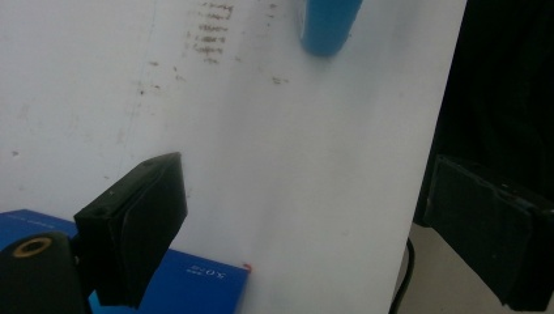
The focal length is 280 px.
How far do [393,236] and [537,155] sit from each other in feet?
0.80

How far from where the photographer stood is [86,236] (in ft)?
0.20

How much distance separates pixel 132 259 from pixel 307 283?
0.24m

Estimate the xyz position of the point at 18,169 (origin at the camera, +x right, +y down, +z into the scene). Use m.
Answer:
(-0.269, 0.013, 0.293)

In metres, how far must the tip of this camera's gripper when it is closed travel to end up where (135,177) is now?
0.06

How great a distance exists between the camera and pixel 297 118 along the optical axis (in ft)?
0.92

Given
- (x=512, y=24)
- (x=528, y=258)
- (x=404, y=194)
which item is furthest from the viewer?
(x=512, y=24)

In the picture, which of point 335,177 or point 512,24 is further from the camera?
point 512,24

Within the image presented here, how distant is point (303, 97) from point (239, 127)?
7.0 cm

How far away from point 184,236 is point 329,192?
15.1 centimetres

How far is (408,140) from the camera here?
277 millimetres

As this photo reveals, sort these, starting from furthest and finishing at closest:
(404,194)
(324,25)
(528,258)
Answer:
(404,194) → (324,25) → (528,258)

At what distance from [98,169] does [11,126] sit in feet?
0.34

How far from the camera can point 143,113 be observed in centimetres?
28.7

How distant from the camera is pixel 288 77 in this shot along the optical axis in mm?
281

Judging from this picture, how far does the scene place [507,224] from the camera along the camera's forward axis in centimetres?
6.6

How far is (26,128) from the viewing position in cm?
29.2

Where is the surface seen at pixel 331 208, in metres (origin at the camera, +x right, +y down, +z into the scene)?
(0.053, 0.050, 0.279)

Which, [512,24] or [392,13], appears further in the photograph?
[512,24]

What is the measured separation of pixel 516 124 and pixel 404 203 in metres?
0.23

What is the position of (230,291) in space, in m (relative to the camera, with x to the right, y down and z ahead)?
(-0.039, 0.113, 0.238)

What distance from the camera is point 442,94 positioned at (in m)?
0.28

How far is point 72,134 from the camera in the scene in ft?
0.95

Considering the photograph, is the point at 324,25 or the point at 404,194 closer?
the point at 324,25

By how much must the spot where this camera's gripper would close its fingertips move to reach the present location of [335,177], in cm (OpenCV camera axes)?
(4.7, 1.2, 16.6)

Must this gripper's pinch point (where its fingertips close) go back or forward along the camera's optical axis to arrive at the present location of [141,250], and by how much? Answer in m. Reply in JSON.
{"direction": "back", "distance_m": 0.041}

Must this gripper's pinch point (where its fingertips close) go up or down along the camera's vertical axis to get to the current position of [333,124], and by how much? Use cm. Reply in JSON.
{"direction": "up", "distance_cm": 3.9}
